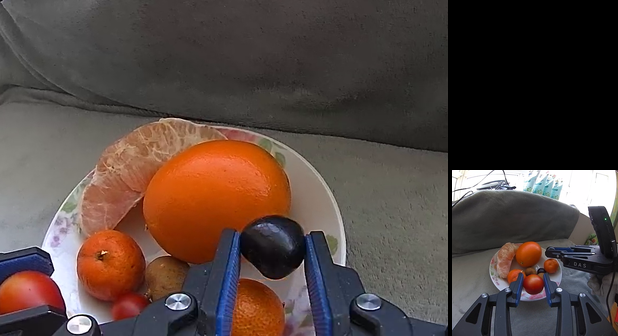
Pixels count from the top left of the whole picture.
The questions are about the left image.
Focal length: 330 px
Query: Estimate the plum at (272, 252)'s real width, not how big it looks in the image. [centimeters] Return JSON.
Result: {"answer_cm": 2.3}
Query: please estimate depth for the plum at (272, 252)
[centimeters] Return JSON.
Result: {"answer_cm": 11.3}
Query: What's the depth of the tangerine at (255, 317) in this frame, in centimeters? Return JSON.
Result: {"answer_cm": 11.1}
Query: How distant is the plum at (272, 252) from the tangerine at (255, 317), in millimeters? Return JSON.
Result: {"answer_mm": 27}
